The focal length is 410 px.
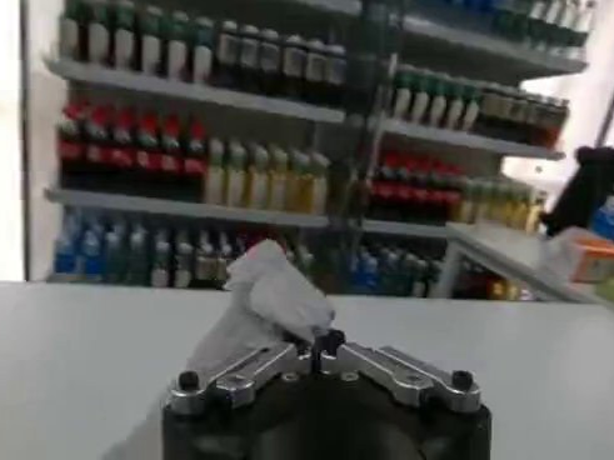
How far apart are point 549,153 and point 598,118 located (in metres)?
0.919

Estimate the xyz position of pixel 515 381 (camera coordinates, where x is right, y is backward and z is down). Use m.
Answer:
(0.268, -0.538, 0.196)

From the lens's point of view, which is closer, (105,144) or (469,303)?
(469,303)

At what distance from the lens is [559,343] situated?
67.8cm

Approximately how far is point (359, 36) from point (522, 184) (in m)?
0.954

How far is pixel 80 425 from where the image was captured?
13.18 inches

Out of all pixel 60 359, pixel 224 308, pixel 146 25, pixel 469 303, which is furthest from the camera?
pixel 146 25

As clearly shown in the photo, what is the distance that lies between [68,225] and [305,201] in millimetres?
796

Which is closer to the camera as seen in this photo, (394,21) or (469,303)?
(469,303)

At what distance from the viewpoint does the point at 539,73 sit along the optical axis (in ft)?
5.677

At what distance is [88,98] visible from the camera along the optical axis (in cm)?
142.3

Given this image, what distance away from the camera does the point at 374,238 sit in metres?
1.732

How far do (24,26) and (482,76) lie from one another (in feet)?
5.490

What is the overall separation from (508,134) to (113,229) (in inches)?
59.39

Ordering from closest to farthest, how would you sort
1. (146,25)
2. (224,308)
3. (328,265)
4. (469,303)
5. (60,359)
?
1. (60,359)
2. (224,308)
3. (469,303)
4. (146,25)
5. (328,265)

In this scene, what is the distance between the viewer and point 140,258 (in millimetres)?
1301

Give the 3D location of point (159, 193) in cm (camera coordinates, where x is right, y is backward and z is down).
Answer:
(-46.0, -126.4, -11.4)

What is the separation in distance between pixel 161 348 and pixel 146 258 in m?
0.934

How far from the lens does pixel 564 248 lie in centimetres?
108.3

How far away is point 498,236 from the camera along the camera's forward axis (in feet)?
4.385

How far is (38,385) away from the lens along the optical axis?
1.204 ft

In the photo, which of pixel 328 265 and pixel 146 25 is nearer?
pixel 146 25

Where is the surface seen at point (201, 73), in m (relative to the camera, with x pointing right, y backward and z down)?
(-0.318, -1.234, -0.473)
